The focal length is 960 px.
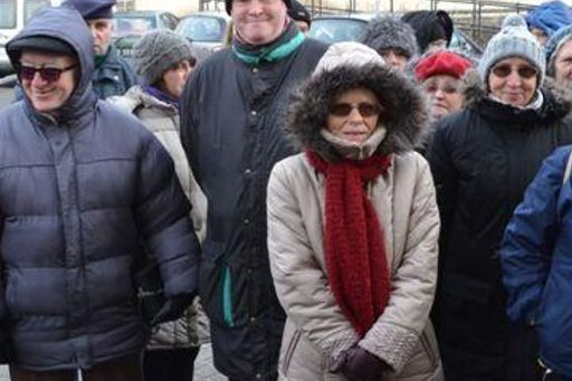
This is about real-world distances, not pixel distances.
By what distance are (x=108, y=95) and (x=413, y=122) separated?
264 centimetres

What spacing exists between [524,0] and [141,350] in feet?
98.8

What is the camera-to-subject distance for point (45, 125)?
363cm

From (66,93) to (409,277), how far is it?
143 centimetres

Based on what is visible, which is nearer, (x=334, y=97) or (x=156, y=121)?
(x=334, y=97)

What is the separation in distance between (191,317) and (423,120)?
1.72 metres

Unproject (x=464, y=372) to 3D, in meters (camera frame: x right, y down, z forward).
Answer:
(0.70, 0.71, 3.70)

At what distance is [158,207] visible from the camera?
12.3ft

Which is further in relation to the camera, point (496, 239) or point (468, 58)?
point (468, 58)

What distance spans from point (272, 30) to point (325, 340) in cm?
123

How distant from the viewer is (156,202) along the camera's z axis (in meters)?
3.74

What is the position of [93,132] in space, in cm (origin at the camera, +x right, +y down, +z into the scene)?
(-72, -22, 366)

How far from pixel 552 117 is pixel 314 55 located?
98 cm

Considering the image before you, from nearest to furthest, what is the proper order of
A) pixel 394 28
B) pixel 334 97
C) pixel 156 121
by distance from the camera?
pixel 334 97 < pixel 156 121 < pixel 394 28

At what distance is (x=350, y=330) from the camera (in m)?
3.27

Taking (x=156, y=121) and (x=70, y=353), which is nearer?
(x=70, y=353)

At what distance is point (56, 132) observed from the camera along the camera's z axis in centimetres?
363

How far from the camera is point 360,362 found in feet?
10.4

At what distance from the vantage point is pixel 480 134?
3.70 meters

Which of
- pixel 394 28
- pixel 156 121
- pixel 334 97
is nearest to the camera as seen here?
pixel 334 97

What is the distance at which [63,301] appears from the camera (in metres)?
3.61

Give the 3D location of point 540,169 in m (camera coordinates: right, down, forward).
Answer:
(0.94, -0.08, 3.46)

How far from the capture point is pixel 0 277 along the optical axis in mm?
3641
